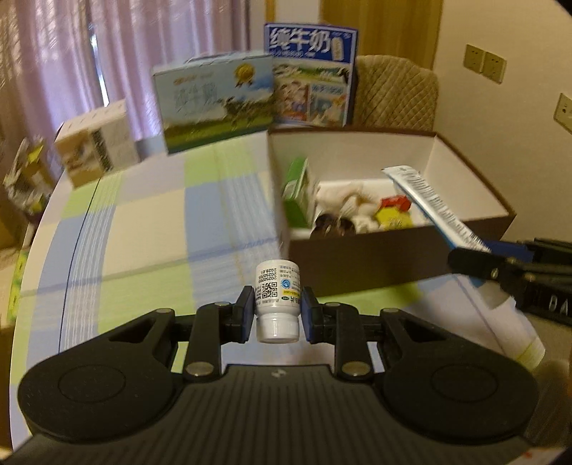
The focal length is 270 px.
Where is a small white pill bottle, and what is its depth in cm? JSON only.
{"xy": [277, 286], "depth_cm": 14.4}
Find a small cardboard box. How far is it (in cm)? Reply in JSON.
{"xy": [94, 144], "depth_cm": 46.1}
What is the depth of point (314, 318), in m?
0.11
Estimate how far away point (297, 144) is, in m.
0.44
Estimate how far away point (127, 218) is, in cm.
43.3
